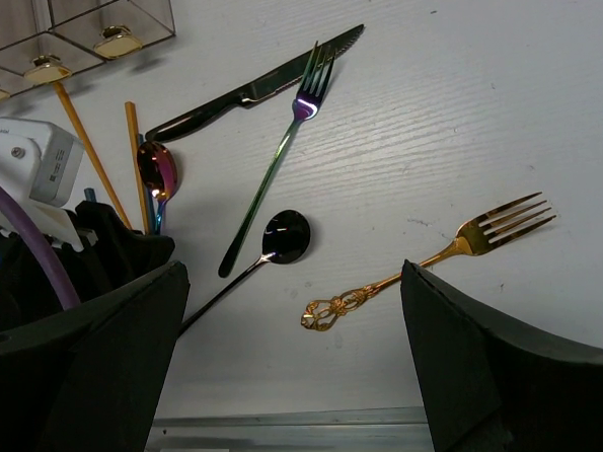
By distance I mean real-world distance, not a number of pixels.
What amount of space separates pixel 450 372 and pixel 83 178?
1.336 ft

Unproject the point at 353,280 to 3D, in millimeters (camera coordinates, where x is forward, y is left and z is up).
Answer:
(321, -42, -44)

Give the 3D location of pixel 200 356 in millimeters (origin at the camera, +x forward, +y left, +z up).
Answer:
(365, 93, -119)

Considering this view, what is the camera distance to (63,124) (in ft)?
1.343

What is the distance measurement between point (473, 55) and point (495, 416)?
0.288 metres

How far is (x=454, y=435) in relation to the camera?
94 millimetres

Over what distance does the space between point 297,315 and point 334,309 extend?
0.033 m

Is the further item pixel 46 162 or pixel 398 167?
pixel 398 167

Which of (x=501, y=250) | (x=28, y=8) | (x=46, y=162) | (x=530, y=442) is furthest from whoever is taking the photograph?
(x=28, y=8)

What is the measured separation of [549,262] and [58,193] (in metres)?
0.322

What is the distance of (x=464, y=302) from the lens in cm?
10.2

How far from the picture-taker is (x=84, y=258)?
0.239 m

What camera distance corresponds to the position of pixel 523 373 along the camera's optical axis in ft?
0.210

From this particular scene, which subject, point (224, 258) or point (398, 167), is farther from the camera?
point (224, 258)

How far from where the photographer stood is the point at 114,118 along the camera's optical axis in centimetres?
39.0

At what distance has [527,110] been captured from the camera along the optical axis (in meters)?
0.282

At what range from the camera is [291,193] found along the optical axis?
0.336 metres

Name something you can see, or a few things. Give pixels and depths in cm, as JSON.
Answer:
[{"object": "gold fork", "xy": [432, 256], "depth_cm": 30.3}]
